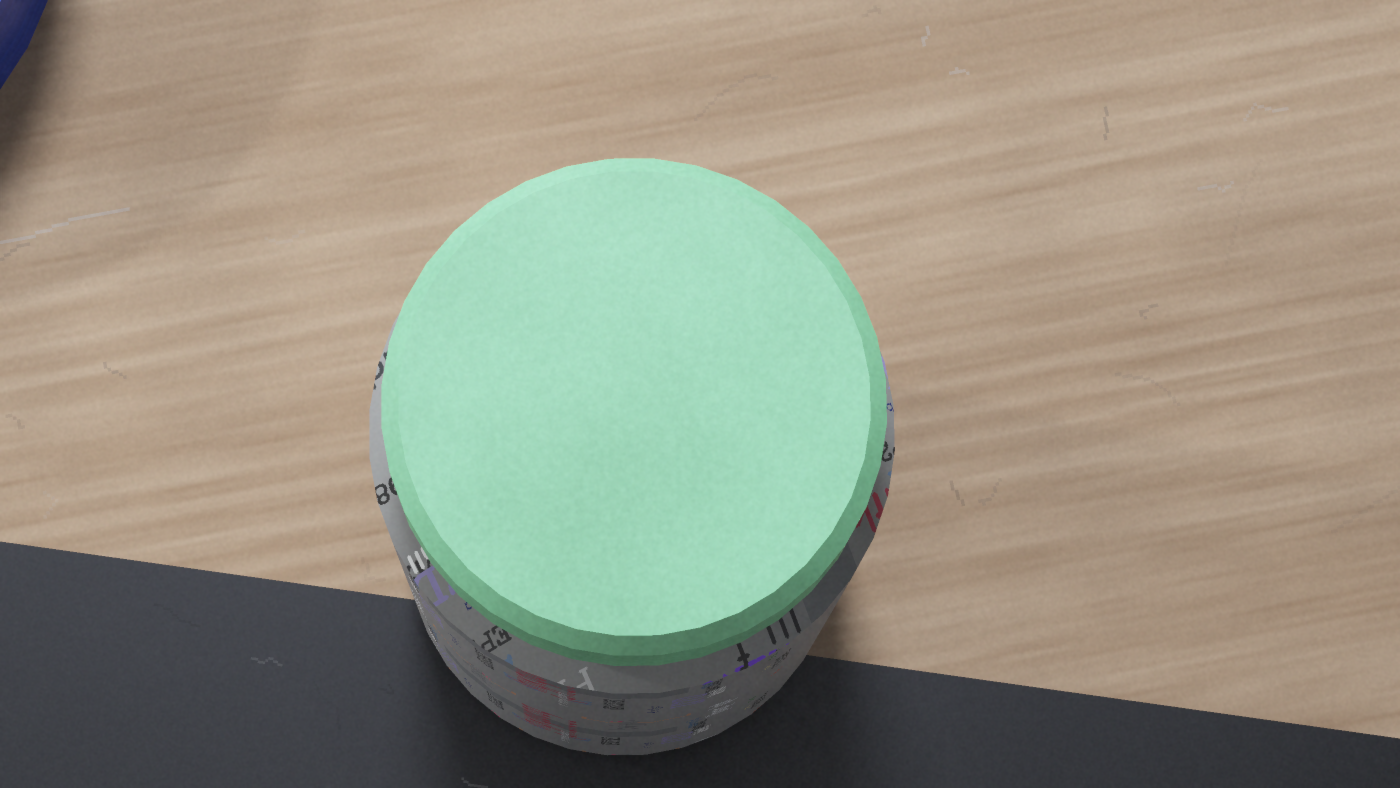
(1) Range to the jar at pixel (x=630, y=451) in centimetres? Leave out the unit.
Solution: 38.8
(2) How far back from the lens is the surface at (x=322, y=598) in centimetres? Leave out the unit.
Solution: 50.1
(3) Estimate depth: the surface at (x=658, y=205). Report lengths in centimetres. Leave out the unit.
Solution: 39.3
(4) Which is the closer of the two, the surface at (x=433, y=632) or the surface at (x=435, y=291)?
Solution: surface at (x=435, y=291)
(5) camera to the surface at (x=1089, y=57) distance pls
Report lengths in centimetres. Leave out the unit.
Solution: 52.0
(6) Find the depth of the surface at (x=620, y=149). Report lengths in centimetres. Leave out the unit.
Solution: 51.5
(7) What distance is the surface at (x=718, y=298) from the camera at in centimetres? Leave out the unit.
Solution: 39.1
